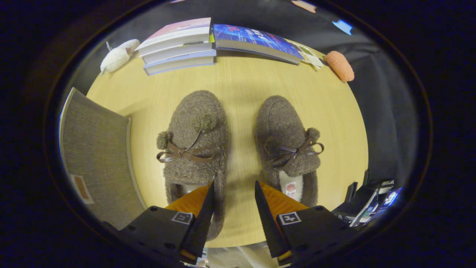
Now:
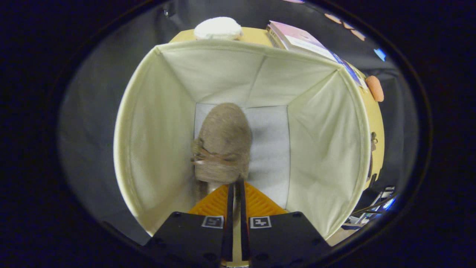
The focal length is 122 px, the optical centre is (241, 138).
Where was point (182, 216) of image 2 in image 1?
on the gripper
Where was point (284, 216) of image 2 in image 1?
on the gripper
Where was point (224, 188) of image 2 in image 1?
moved
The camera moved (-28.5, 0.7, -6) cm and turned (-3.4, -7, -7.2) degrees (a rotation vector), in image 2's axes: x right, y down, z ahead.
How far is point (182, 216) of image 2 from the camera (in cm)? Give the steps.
Same point in image 1: it moves with the camera, so can't triangulate
Depth by eye: about 6.2 cm
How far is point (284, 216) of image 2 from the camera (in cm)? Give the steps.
Same point in image 1: it moves with the camera, so can't triangulate
Depth by eye: about 6.3 cm
